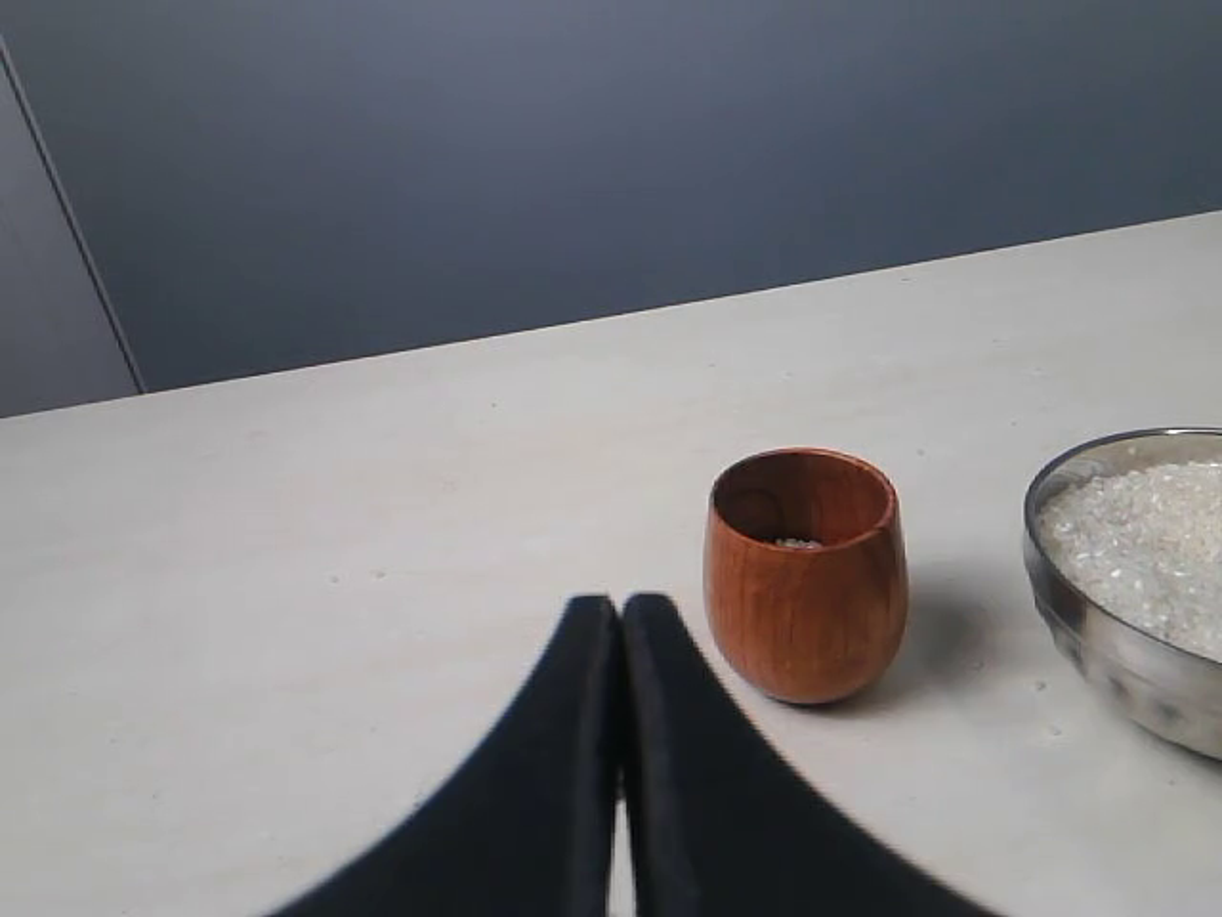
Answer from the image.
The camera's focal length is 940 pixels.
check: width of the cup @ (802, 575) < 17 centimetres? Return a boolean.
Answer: True
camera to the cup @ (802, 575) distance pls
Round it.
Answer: 32 centimetres.
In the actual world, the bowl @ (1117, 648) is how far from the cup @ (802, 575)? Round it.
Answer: 10 centimetres.
